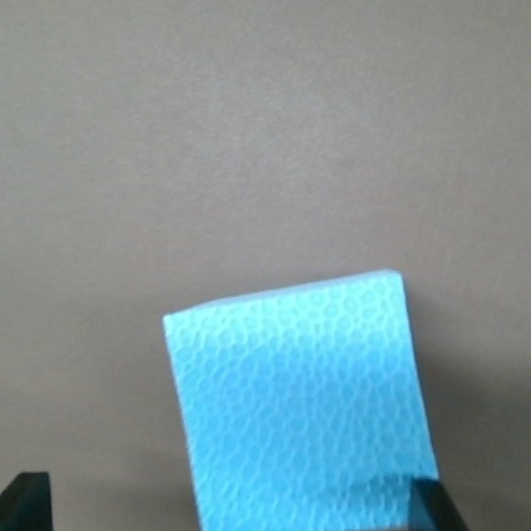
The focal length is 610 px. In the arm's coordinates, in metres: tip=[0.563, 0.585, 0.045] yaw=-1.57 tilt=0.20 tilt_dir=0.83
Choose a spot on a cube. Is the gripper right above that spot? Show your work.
Cube: pixel (303, 415)
Spot straight below the gripper: (239, 483)
Offset right in the image ≈ 0.018 m
Offset up in the image ≈ 0.019 m
Image right, in the arm's axes = (cos(yaw), sin(yaw)) = (cos(-1.57), sin(-1.57)) = (0.001, -1.000)
Image up, in the arm's axes = (-sin(yaw), cos(yaw)) = (1.000, 0.001)
Move = offset right × image right + offset up × image up = 0.018 × (0.001, -1.000) + 0.019 × (1.000, 0.001) = (0.019, -0.018) m
Target = tip + move = (0.563, 0.585) + (0.019, -0.018) = (0.582, 0.567) m
Distance to move = √(0.019² + (-0.018)²) = 0.026 m
Lined up (within 0.02 m)? 0.026 ≥ 0.02, so no
